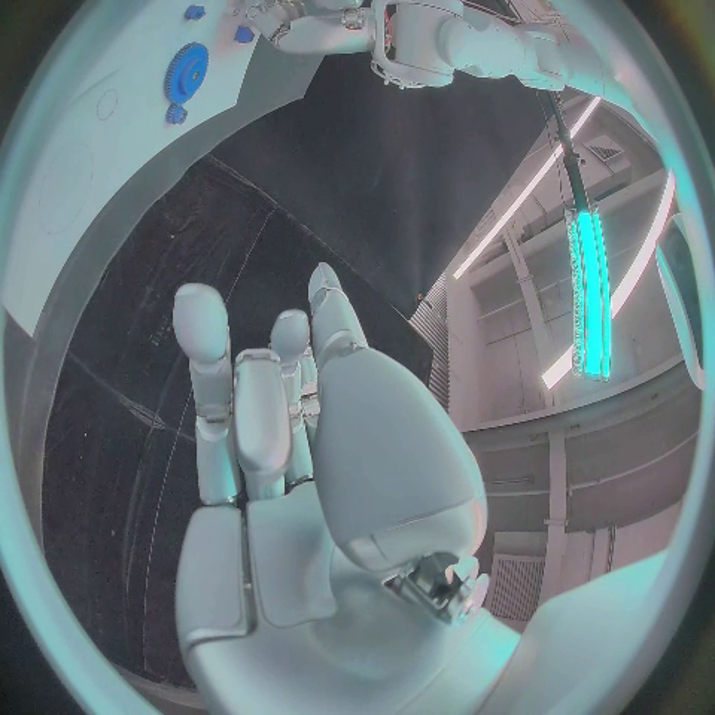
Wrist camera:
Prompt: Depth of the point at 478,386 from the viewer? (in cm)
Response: ~205.0 centimetres.

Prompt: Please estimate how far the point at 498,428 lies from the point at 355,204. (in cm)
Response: ~183.8 centimetres.

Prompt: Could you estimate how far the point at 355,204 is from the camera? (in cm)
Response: ~88.1 centimetres.

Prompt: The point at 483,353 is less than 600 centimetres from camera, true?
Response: Yes.

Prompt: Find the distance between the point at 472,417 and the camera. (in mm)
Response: ~1826 millimetres.

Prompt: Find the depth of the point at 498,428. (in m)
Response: ~1.502 metres.

